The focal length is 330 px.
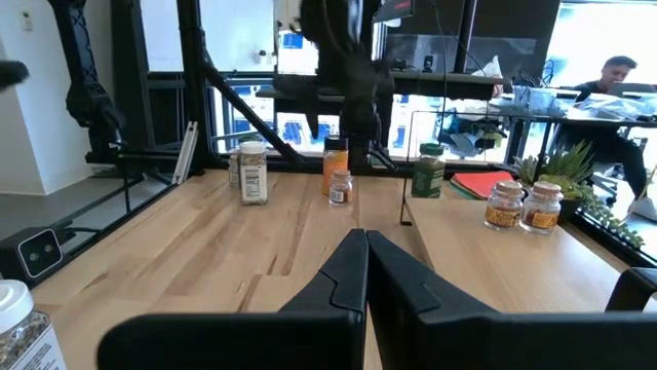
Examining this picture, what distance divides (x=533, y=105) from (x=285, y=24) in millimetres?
2133

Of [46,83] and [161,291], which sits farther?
[46,83]

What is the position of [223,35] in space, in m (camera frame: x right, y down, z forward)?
(-0.924, -1.243, 2.732)

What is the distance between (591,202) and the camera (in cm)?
52.8

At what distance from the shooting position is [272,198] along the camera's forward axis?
624 mm

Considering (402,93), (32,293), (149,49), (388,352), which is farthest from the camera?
(149,49)

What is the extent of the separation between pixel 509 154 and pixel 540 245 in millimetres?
2547

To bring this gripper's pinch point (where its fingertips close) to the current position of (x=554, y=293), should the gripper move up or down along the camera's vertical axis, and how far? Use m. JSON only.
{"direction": "down", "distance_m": 0.083}

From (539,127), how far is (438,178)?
232.2cm

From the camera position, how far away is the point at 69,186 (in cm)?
260.0

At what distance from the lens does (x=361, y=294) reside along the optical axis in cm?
6.5

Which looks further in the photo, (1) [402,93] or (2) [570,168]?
(1) [402,93]

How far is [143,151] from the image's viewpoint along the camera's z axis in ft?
2.628

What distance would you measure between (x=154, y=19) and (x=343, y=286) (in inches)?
105.22

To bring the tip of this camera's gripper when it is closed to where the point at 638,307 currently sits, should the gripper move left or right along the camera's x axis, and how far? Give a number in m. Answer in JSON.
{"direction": "right", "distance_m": 0.087}

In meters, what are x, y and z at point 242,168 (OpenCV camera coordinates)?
(-0.156, -0.031, 0.562)

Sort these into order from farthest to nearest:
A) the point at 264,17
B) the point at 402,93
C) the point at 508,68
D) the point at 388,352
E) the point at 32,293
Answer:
the point at 508,68 > the point at 264,17 > the point at 402,93 > the point at 32,293 > the point at 388,352

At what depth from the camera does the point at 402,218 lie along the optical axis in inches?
21.97

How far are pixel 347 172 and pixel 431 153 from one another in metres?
0.155

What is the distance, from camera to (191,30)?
26.20 inches

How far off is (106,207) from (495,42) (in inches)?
139.70

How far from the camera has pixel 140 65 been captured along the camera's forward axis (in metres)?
2.238

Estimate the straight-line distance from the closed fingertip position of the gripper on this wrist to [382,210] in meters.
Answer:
0.485

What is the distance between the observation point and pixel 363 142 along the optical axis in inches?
29.74

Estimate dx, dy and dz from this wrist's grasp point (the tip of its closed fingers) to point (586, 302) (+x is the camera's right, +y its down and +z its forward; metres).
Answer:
(0.219, 0.088, 0.192)

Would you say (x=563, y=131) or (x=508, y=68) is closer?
(x=563, y=131)

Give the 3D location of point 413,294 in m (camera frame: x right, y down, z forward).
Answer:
(0.015, 0.021, 0.064)
